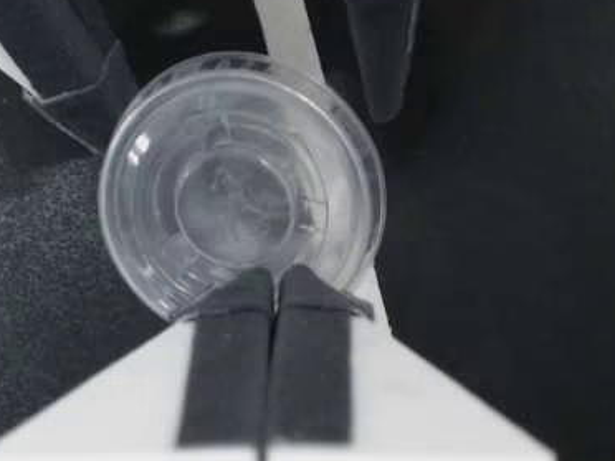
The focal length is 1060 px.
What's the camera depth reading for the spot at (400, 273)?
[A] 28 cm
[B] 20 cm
B
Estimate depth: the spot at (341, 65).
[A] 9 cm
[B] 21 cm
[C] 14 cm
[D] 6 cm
B
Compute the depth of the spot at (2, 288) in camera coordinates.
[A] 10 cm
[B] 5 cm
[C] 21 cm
C
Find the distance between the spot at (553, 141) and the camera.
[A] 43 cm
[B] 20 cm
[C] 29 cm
B
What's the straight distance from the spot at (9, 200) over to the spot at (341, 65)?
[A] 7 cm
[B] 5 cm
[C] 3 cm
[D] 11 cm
A
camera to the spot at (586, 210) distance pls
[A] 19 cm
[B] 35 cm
A
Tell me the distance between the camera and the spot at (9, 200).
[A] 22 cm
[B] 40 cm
A
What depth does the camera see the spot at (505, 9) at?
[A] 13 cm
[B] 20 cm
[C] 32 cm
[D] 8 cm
B
